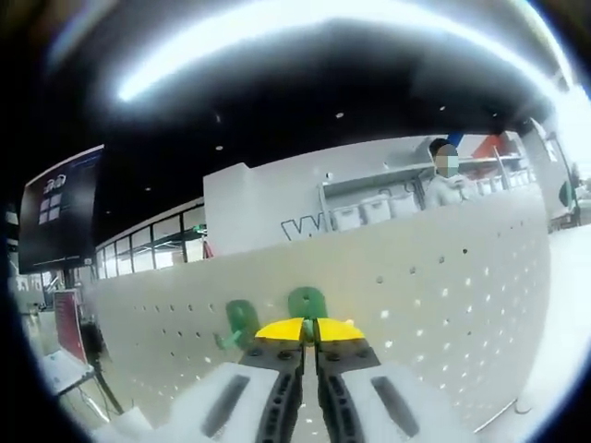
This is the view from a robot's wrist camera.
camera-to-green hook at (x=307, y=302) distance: 0.13 m
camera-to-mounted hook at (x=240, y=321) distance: 0.13 m
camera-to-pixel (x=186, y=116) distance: 1.56 m
